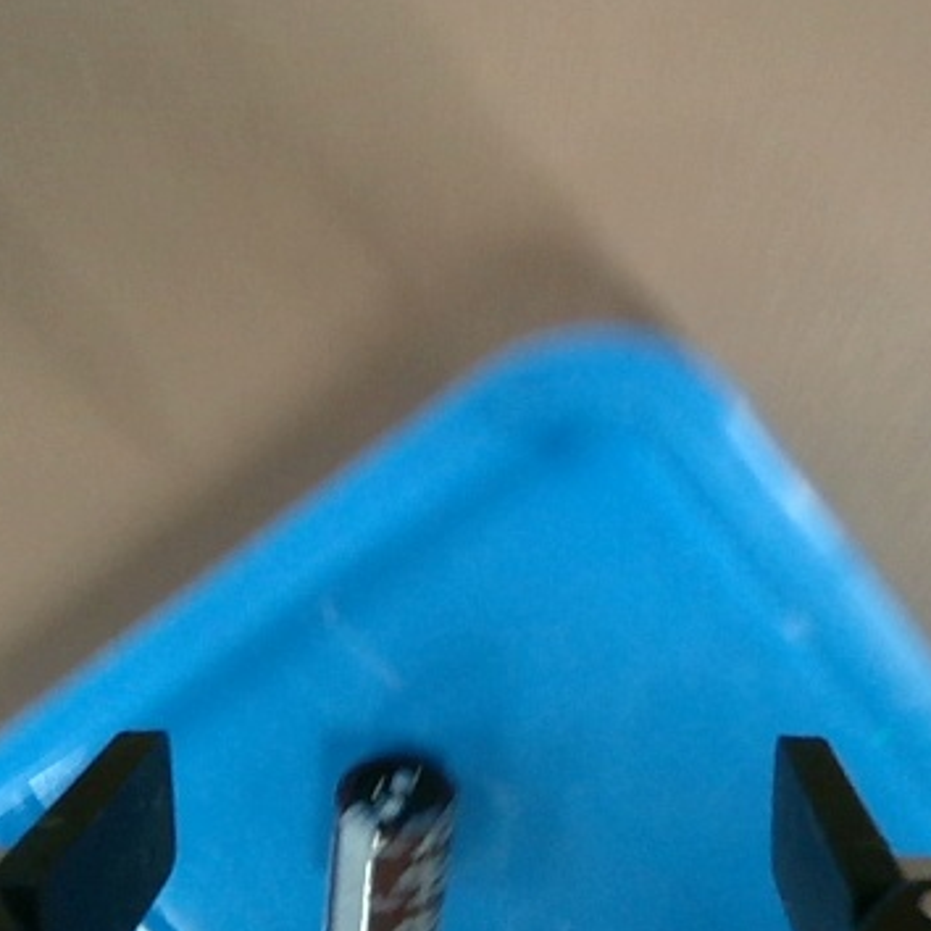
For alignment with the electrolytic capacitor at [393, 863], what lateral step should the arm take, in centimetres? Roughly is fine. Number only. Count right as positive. -3
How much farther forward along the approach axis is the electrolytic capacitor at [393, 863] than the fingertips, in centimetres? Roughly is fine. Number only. 9
